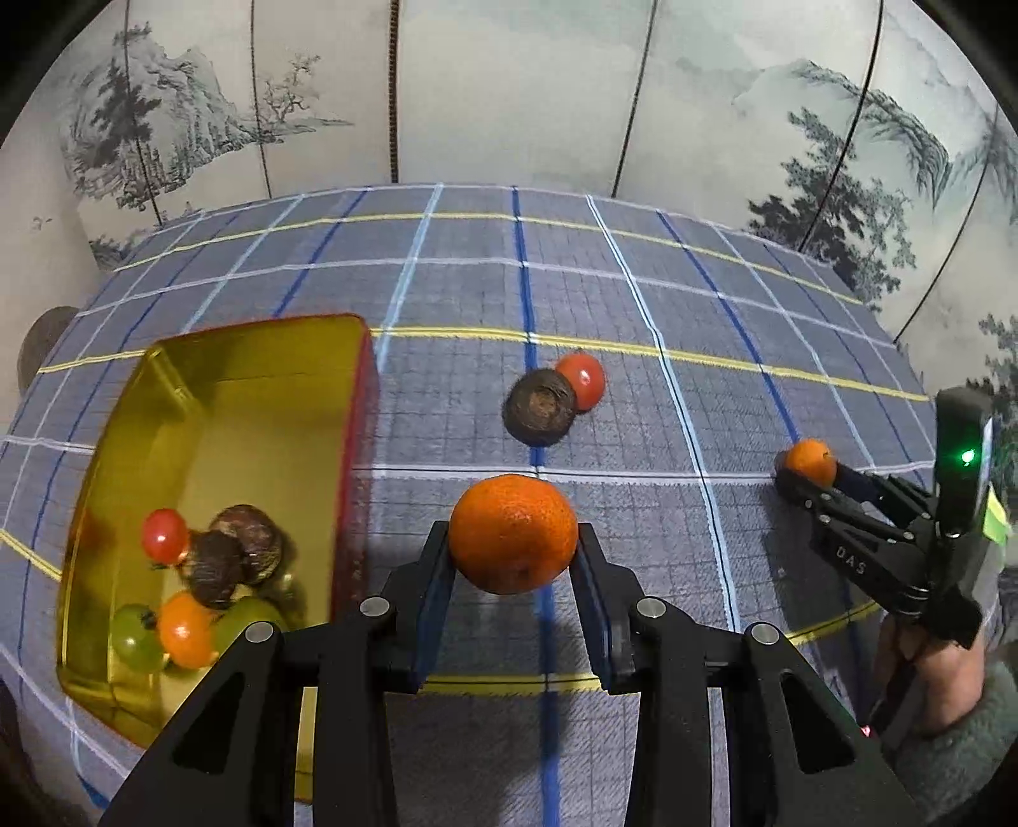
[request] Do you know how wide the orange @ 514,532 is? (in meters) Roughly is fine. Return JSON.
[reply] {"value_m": 0.04}
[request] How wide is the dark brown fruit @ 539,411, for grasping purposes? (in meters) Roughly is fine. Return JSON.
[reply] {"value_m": 0.04}
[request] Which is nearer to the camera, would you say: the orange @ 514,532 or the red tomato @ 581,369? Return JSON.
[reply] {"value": "orange"}
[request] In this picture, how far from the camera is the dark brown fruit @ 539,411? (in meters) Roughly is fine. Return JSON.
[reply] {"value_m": 0.21}
